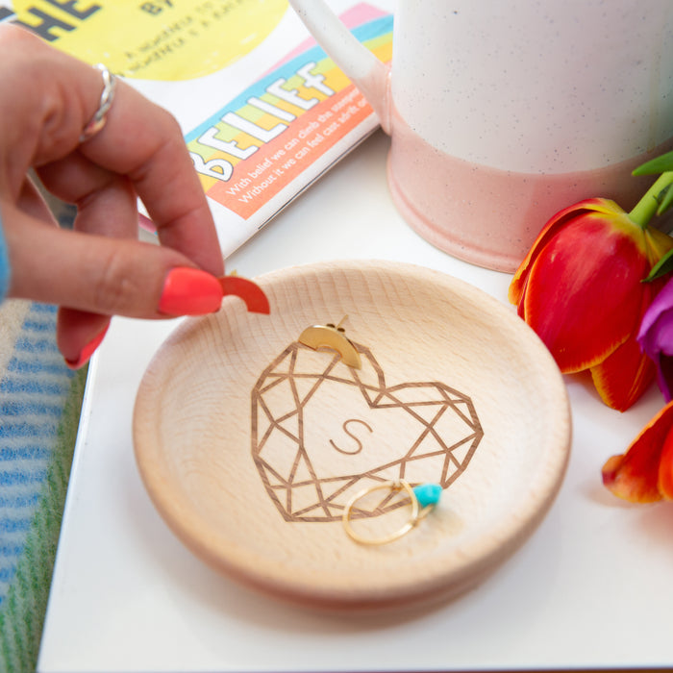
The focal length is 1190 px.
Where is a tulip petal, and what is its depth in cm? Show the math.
Location: (585, 291)
Endpoints: (565, 372), (604, 216)
Size in pixels = √((604 − 565)² + (372 − 216)²) = 161 px
True size ≈ 4.1 cm
Distance = focal length × true size / size in pixels = 1190 × 4.1 / 161 = 30.3 cm
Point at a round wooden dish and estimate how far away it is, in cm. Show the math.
Location: (353, 431)
Endpoints: (137, 446), (568, 423)
Size in pixels = √((568 − 137)² + (446 − 423)²) = 432 px
True size ≈ 11.0 cm
Distance = focal length × true size / size in pixels = 1190 × 11.0 / 432 = 30.3 cm
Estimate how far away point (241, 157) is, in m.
0.376
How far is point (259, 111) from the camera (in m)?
0.392
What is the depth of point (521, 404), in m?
0.302
